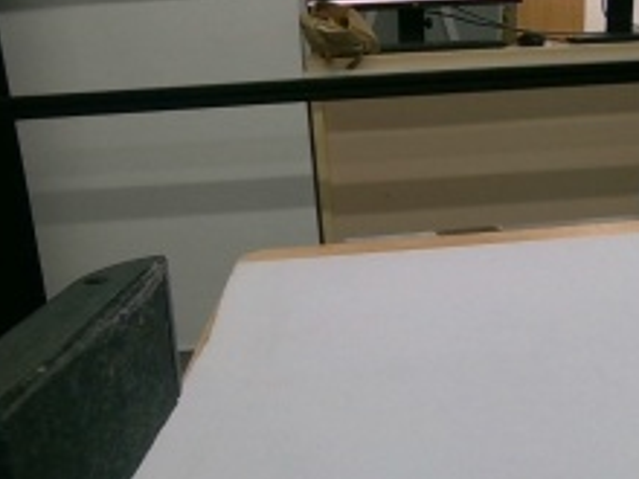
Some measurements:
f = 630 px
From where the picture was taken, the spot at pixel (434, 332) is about 0.32 m away.
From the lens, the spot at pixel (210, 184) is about 1.41 m away.
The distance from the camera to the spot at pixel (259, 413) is 0.27 m.
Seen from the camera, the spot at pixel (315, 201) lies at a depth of 1.45 m.
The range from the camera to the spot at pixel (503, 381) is 0.26 m.
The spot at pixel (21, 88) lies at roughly 1.36 m from the camera.
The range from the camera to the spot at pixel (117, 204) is 1.43 m.
